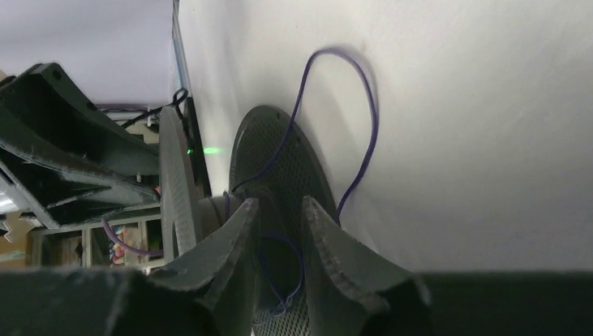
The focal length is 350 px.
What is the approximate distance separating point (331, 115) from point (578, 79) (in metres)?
0.098

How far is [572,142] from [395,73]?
58 millimetres

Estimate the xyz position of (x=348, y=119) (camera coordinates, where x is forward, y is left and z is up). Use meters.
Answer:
(0.150, -0.022, 0.021)

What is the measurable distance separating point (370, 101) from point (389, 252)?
5.8cm

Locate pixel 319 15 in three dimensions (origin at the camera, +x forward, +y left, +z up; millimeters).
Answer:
(162, -10, 72)

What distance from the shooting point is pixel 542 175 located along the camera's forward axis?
0.082 meters

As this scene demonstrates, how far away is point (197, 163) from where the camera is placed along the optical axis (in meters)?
0.464

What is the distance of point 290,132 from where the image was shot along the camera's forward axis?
0.647 ft

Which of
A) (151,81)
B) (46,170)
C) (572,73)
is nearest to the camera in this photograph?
(572,73)

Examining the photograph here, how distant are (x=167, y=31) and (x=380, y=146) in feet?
2.118

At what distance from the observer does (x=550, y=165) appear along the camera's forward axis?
0.081 meters

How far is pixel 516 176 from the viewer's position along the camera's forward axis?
0.288 feet

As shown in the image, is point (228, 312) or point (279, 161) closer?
point (228, 312)

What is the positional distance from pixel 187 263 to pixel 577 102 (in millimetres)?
91

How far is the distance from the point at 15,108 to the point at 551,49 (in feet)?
0.974

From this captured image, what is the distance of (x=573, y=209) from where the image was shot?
0.254ft

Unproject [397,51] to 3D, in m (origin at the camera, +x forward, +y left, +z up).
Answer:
(0.119, -0.034, 0.040)

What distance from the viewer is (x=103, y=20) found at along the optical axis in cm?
59.2

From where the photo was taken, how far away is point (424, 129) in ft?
0.368

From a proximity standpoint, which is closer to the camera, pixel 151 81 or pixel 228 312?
pixel 228 312

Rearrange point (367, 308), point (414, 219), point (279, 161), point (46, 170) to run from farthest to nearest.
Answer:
point (46, 170) > point (279, 161) > point (414, 219) > point (367, 308)

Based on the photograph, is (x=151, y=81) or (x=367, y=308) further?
(x=151, y=81)

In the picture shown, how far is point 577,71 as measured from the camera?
74 millimetres
